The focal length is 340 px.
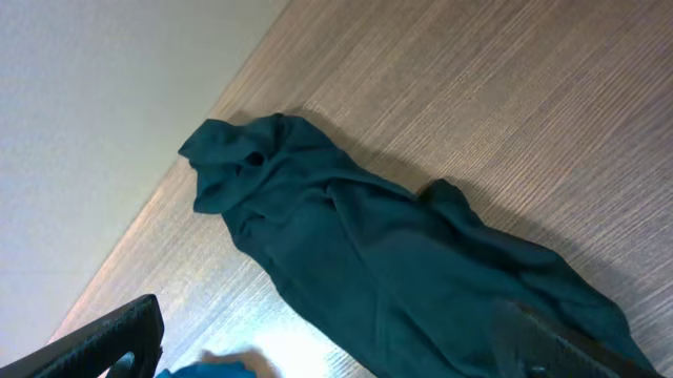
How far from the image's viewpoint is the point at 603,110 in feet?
0.835

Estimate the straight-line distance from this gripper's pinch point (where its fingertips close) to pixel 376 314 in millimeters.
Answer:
203

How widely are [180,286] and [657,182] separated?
500mm

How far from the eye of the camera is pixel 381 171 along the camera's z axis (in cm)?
33.7

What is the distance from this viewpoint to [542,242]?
10.19 inches

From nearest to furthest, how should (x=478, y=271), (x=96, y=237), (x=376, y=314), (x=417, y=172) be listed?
(x=478, y=271)
(x=376, y=314)
(x=417, y=172)
(x=96, y=237)

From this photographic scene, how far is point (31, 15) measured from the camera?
30.4cm

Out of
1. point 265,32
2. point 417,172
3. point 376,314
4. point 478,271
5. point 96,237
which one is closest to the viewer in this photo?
point 478,271

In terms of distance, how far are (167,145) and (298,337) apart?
0.323 meters

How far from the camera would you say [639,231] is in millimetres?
232

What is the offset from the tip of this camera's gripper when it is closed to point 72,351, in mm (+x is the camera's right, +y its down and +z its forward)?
(-48, -5, -33)

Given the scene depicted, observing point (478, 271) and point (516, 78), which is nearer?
point (478, 271)

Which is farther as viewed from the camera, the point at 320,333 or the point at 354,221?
the point at 320,333

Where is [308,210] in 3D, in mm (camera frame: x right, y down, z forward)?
(-23, 21, 323)

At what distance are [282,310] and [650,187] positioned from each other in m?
0.331

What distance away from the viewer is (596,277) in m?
0.238

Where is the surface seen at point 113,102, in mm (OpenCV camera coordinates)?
(-259, -101, 398)

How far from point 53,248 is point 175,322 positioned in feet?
0.707

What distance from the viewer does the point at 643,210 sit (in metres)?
0.233

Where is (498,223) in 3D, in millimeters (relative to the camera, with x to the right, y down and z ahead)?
(135, 29, 276)

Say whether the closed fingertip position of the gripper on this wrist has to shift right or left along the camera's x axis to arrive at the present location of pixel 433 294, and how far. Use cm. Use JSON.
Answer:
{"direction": "right", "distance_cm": 7.8}

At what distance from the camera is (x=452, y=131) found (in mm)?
309

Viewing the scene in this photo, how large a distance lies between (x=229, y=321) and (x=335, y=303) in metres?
0.166

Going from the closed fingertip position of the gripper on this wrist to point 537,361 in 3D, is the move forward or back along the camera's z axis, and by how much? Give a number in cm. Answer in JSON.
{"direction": "back", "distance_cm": 1.9}

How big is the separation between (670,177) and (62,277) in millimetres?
732

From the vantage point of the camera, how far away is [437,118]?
319mm

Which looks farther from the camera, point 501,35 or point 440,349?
point 501,35
